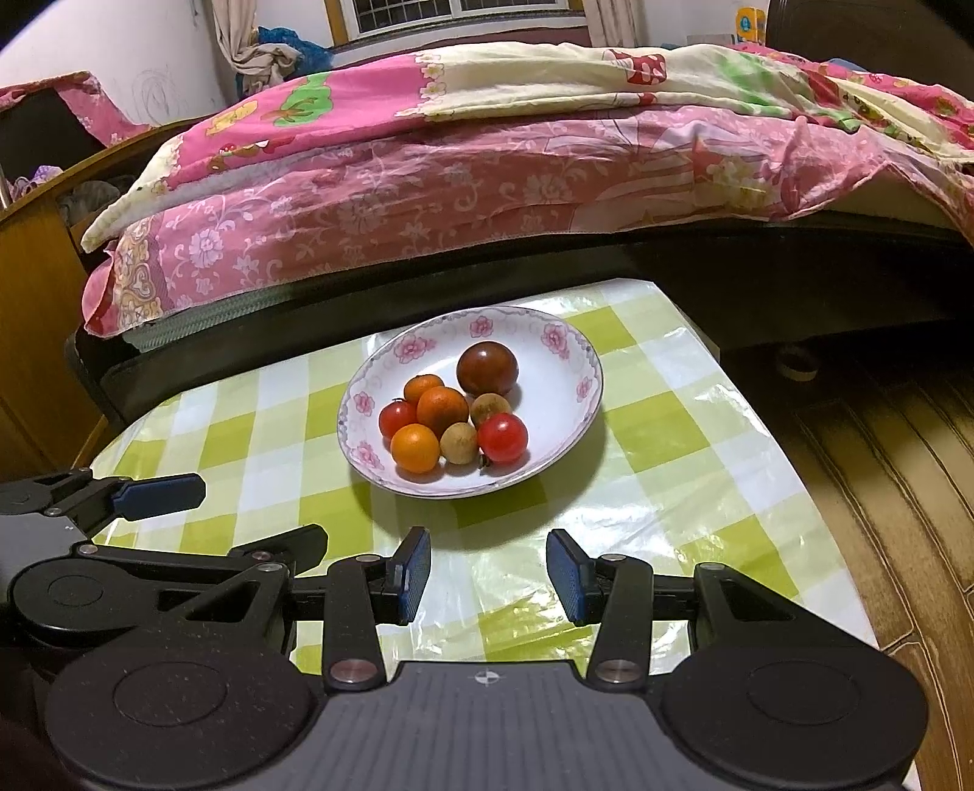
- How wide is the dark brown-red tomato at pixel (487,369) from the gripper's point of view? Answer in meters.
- It measures about 0.044 m.
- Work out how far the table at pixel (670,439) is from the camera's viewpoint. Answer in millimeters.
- Looks like 281 mm.
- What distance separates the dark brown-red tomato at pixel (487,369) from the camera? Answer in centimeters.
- That's 30.6 cm.
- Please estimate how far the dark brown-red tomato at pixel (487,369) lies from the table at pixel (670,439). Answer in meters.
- That's roughly 0.132 m.
